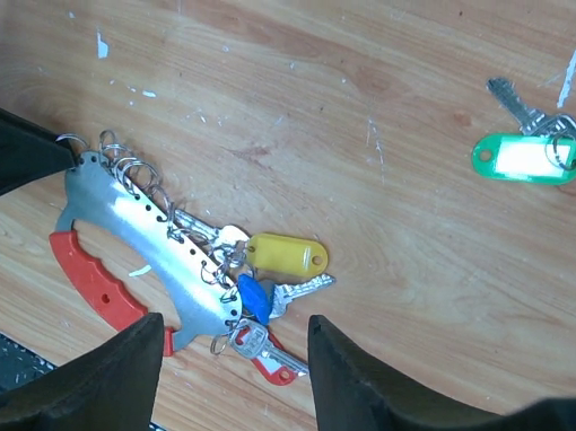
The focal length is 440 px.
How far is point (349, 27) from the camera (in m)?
0.23
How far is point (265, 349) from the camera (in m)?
0.28
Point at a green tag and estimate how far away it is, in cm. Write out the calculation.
Position in the image: (506, 157)
Endpoints: (527, 181), (530, 136)
Span in pixels = √((530 − 527)² + (181 − 136)²) = 45 px
Physical span ≈ 2.2 cm
Depth = focal length × physical span ÷ span in pixels = 440 × 2.2 ÷ 45 = 21.5 cm
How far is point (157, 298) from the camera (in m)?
0.29
